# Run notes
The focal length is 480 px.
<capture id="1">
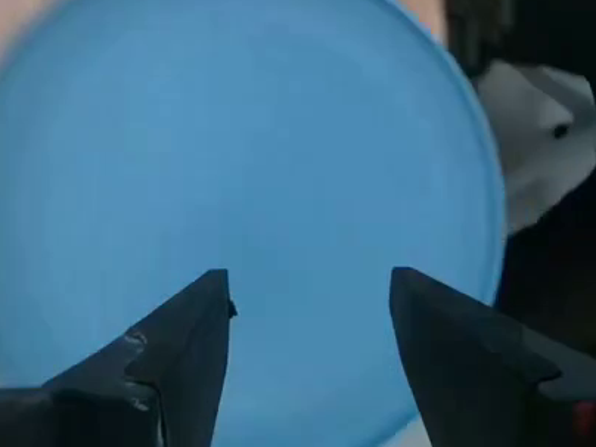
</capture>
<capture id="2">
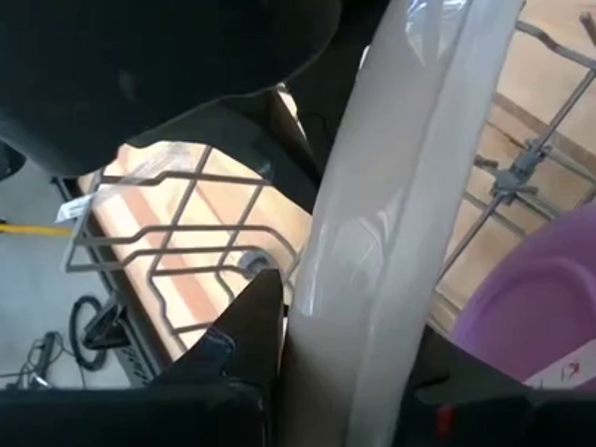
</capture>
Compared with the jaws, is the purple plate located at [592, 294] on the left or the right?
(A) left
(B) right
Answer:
(B) right
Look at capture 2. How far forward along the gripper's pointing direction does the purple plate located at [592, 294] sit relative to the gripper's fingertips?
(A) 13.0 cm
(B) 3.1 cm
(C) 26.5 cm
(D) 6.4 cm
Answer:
(B) 3.1 cm
